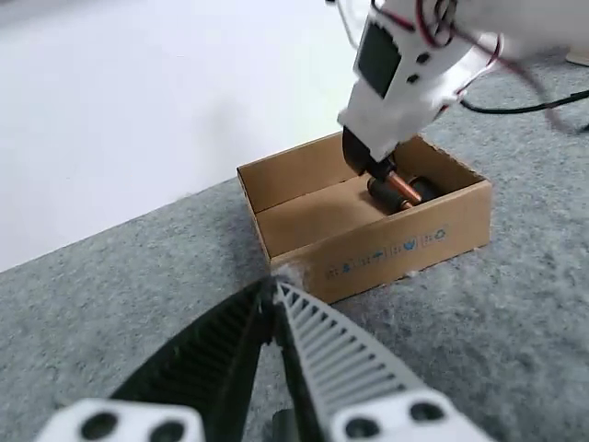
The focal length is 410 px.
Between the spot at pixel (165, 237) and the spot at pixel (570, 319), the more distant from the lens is the spot at pixel (165, 237).
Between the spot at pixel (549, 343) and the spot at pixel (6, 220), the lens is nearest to the spot at pixel (549, 343).
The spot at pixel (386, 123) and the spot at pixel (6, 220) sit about 38cm from each other.
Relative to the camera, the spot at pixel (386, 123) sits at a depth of 24cm.
